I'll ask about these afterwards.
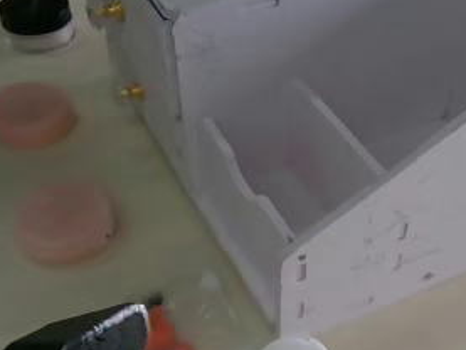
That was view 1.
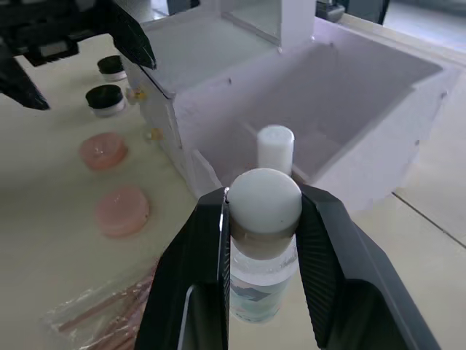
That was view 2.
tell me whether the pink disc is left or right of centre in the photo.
left
